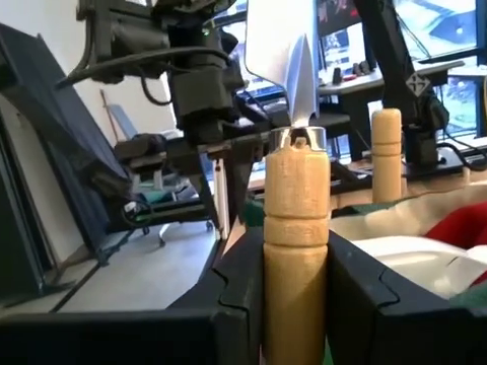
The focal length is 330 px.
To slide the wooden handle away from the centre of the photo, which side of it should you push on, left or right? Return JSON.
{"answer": "left"}
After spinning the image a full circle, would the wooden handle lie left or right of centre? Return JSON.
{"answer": "right"}
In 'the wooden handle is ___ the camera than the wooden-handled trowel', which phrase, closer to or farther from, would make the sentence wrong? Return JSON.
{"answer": "closer to"}
